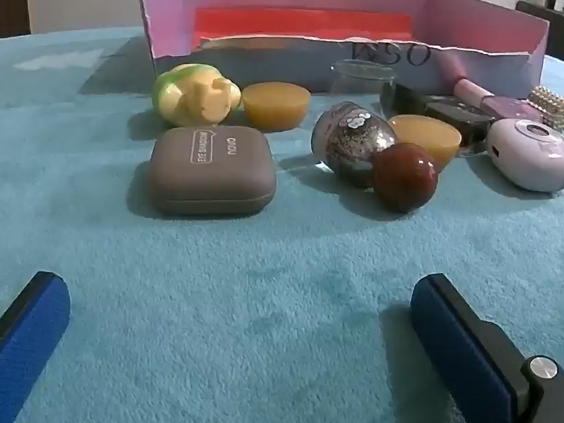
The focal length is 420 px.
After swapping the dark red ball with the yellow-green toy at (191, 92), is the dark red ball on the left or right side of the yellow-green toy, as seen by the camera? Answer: left
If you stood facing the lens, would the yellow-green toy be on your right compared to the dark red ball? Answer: yes
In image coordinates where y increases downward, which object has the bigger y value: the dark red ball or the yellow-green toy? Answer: the dark red ball
